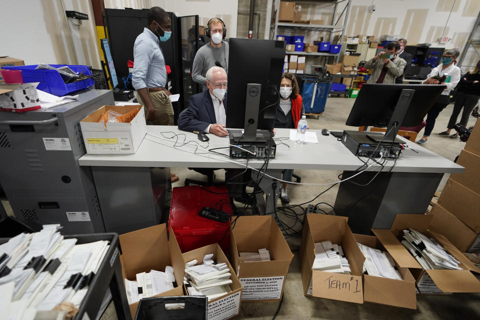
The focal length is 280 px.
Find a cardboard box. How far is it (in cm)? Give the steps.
Pixel: (327, 278)
Edges: (319, 214), (341, 300)
Apparent span = sqrt((341 - 319)^2 + (300 - 214)^2) = 89 px
Real span: about 50.8 cm
Distance = focal length * real span / apparent span = 280 * 50.8 / 89 = 159.8 cm
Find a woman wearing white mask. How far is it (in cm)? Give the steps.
Pixel: (289, 118)
Edges: (286, 203), (290, 73)
Apparent span = sqrt((290 - 286)^2 + (203 - 73)^2) = 130 px
Real span: about 108.2 cm
Distance = focal length * real span / apparent span = 280 * 108.2 / 130 = 233.0 cm
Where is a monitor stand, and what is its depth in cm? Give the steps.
Pixel: (251, 118)
Edges: (250, 142), (254, 83)
Apparent span = sqrt((254 - 250)^2 + (142 - 83)^2) = 59 px
Real span: about 32.8 cm
Distance = focal length * real span / apparent span = 280 * 32.8 / 59 = 155.7 cm
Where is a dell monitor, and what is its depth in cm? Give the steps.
Pixel: (253, 86)
Edges: (247, 141), (258, 40)
Apparent span = sqrt((258 - 247)^2 + (141 - 40)^2) = 102 px
Real span: about 53.9 cm
Distance = focal length * real span / apparent span = 280 * 53.9 / 102 = 148.0 cm
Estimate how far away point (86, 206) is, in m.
1.561
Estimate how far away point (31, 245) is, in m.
0.980
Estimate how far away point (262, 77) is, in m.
1.467
